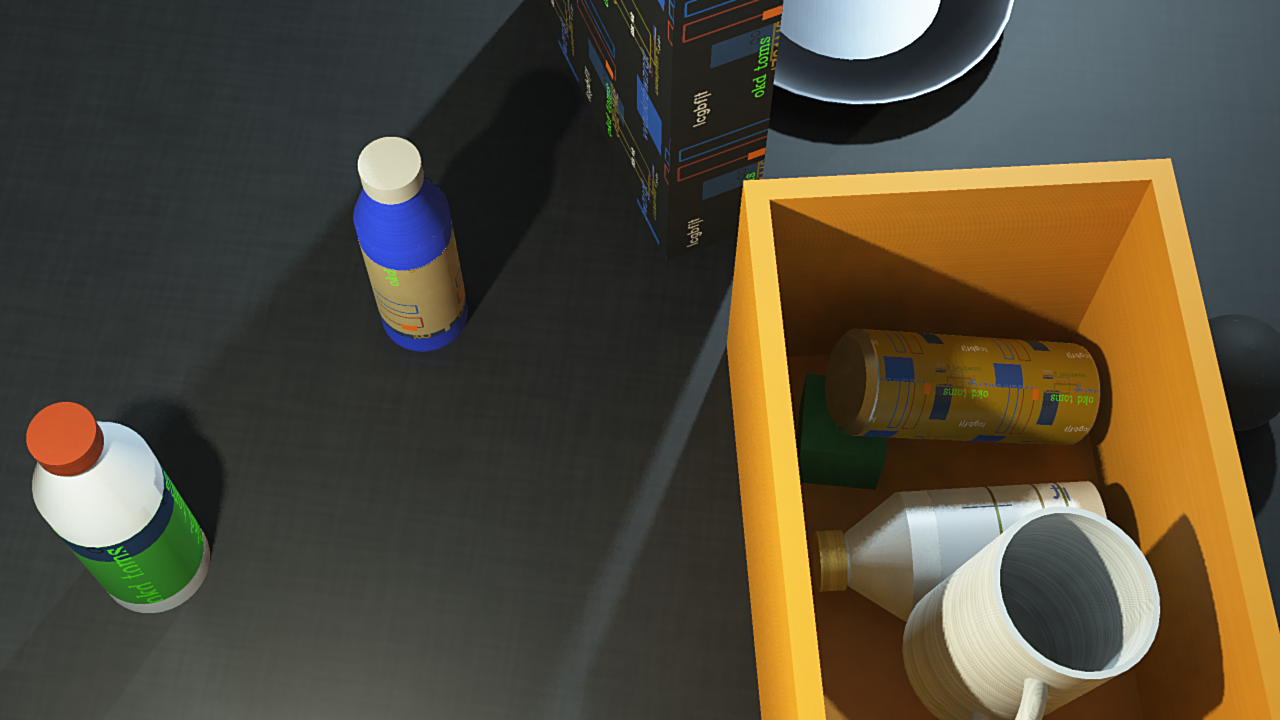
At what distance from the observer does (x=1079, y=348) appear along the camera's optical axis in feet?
2.935

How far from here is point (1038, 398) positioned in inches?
34.25

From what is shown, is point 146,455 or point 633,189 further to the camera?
point 633,189

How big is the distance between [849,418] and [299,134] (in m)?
0.380

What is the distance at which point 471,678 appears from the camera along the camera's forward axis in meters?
0.879

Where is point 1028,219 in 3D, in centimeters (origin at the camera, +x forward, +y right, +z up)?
(83.6, 18.6, 6.7)

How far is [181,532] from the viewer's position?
2.796ft

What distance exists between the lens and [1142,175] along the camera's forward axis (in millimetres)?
810

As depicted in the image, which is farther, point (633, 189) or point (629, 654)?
point (633, 189)

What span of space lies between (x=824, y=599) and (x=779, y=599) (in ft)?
0.498

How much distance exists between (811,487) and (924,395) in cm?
10.1

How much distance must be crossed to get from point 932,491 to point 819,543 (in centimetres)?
6.3

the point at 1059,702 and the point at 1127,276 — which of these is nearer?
the point at 1059,702

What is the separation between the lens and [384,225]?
85.1cm

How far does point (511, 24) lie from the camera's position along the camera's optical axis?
1057 millimetres

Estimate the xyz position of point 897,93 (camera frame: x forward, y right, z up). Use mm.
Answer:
(1013, 149, 155)

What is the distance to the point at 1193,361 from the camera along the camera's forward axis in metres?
0.768
